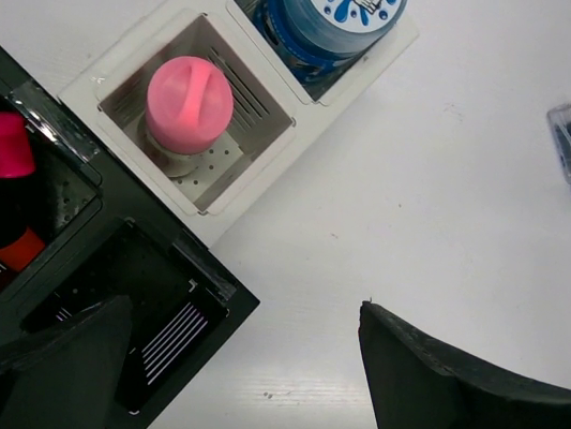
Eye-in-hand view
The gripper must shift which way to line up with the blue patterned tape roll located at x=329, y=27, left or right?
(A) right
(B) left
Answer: A
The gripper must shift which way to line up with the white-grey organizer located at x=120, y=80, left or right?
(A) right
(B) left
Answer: B
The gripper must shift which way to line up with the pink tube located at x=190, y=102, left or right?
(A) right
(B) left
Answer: B
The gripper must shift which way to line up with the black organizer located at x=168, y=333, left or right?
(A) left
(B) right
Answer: A
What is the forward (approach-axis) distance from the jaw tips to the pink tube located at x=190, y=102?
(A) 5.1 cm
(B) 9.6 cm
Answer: B
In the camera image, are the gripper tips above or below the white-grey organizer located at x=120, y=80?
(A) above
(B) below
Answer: B
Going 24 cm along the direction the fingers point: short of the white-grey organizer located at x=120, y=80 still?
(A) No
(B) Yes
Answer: A
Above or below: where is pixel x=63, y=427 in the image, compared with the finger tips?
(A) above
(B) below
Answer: B
